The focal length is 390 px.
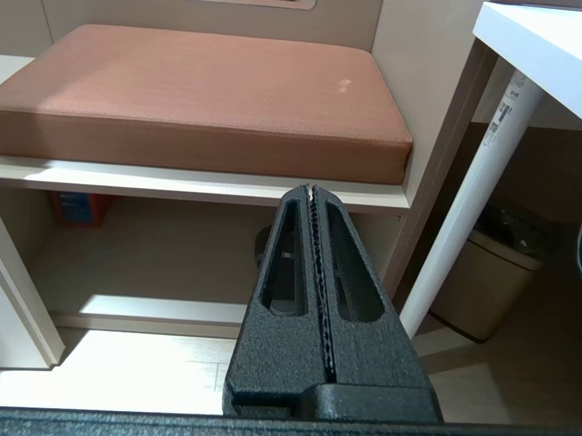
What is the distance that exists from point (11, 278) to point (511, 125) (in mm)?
752

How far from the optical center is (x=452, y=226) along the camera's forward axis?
56.3cm

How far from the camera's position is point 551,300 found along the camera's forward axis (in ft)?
3.48

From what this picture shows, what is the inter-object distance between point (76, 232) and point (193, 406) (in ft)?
1.74

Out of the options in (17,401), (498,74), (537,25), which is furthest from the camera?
(17,401)

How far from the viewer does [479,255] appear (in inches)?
32.26

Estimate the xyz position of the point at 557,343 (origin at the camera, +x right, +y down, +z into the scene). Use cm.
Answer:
(64.4, 30.3, 96.8)

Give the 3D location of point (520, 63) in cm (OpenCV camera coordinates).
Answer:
(20.9, -14.1, 36.6)

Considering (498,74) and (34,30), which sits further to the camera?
(34,30)

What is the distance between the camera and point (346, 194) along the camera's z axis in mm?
645

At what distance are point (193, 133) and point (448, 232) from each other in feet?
1.33

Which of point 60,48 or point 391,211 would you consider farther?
point 60,48

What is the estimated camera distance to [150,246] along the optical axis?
0.96m

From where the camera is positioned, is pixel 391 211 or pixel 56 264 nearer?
pixel 391 211

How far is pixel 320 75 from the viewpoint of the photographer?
2.523 ft

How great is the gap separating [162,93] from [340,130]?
0.986ft

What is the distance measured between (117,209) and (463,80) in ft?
2.91

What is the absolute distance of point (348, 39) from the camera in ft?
3.08

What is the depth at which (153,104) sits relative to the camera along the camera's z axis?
611 mm

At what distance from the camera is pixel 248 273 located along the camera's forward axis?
94.2 centimetres

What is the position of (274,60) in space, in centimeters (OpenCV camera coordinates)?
(-3.4, -32.6, 81.1)

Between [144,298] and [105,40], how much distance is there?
56.2 centimetres

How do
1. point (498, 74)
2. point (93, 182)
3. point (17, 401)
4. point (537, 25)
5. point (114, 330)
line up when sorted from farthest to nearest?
point (114, 330) > point (17, 401) > point (93, 182) > point (498, 74) > point (537, 25)
